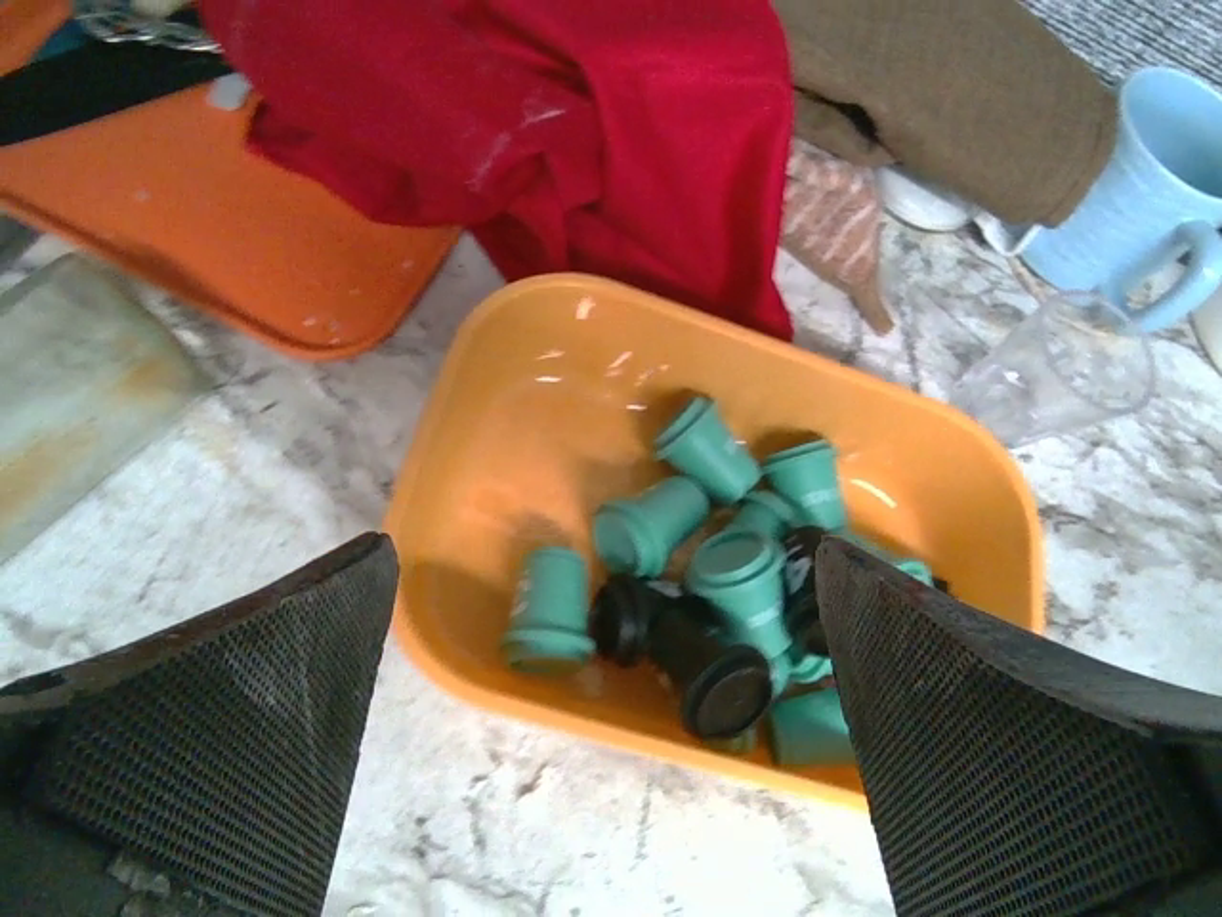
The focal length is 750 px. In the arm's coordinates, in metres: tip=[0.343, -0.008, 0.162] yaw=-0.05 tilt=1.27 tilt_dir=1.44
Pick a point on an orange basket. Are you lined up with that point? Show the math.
Orange basket: pixel (155, 186)
Where the gripper would land if lowered straight down: (496, 646)
Gap right in the picture ≈ -0.158 m
Gap up in the picture ≈ 0.191 m
Picture right, in the arm's axes = (cos(yaw), sin(yaw)) = (cos(-0.05), sin(-0.05)) = (0.999, -0.050)
Picture up, in the arm's axes = (-sin(yaw), cos(yaw)) = (0.050, 0.999)
Move = gap right × picture right + gap up × picture up = -0.158 × (0.999, -0.050) + 0.191 × (0.050, 0.999) = (-0.148, 0.199) m
New position = tip + move = (0.343, -0.008) + (-0.148, 0.199) = (0.195, 0.191) m
Distance to move = √((-0.148)² + 0.199²) = 0.248 m
Lined up (within 0.02 m)? 0.248 ≥ 0.02, so no
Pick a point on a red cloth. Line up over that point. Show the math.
Red cloth: pixel (604, 138)
Where the gripper would land if lowered straight down: (496, 646)
Gap right in the picture ≈ 0.024 m
Gap up in the picture ≈ 0.192 m
Picture right, in the arm's axes = (cos(yaw), sin(yaw)) = (cos(-0.05), sin(-0.05)) = (0.999, -0.050)
Picture up, in the arm's axes = (-sin(yaw), cos(yaw)) = (0.050, 0.999)
Move = gap right × picture right + gap up × picture up = 0.024 × (0.999, -0.050) + 0.192 × (0.050, 0.999) = (0.034, 0.191) m
New position = tip + move = (0.343, -0.008) + (0.034, 0.191) = (0.377, 0.183) m
Distance to move = √(0.034² + 0.191²) = 0.194 m
Lined up before moving (within 0.02 m)? 0.194 ≥ 0.02, so no
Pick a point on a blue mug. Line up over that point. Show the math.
Blue mug: pixel (1152, 209)
Where the gripper would land if lowered straight down: (496, 646)
Gap right in the picture ≈ 0.312 m
Gap up in the picture ≈ 0.220 m
Picture right, in the arm's axes = (cos(yaw), sin(yaw)) = (cos(-0.05), sin(-0.05)) = (0.999, -0.050)
Picture up, in the arm's axes = (-sin(yaw), cos(yaw)) = (0.050, 0.999)
Move = gap right × picture right + gap up × picture up = 0.312 × (0.999, -0.050) + 0.220 × (0.050, 0.999) = (0.323, 0.204) m
New position = tip + move = (0.343, -0.008) + (0.323, 0.204) = (0.666, 0.196) m
Distance to move = √(0.323² + 0.204²) = 0.382 m
Lined up before moving (within 0.02 m)? 0.382 ≥ 0.02, so no
